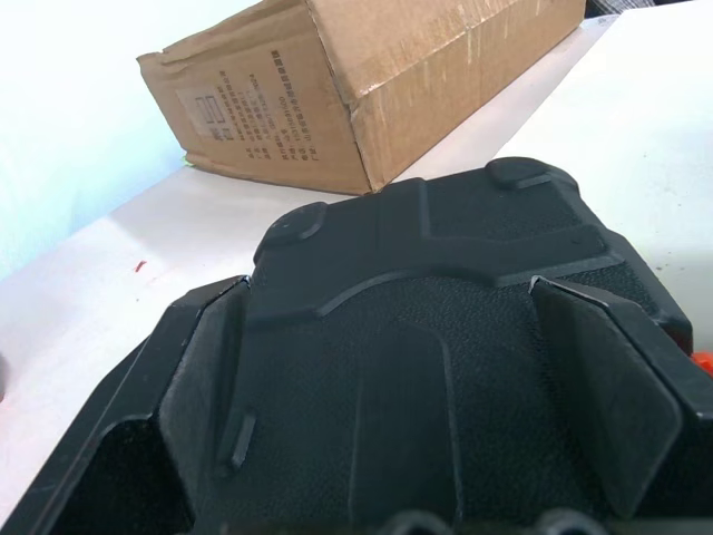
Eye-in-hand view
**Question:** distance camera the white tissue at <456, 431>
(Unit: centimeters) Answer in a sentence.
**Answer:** This image doesn't seem to have a white tissue in it.

**Question:** Give the pixel coordinates of the cardboard box.
**Answer:** <368, 78>

**Question:** Which of the two, the spot at pixel <78, 383> or the spot at pixel <217, 35>, is further from the camera? Tell me briefly.
**Answer:** That would be the spot at pixel <217, 35>.

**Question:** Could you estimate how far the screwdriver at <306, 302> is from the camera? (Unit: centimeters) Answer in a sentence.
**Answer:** I'd need a view that shows the screwdriver, and this one doesn't.

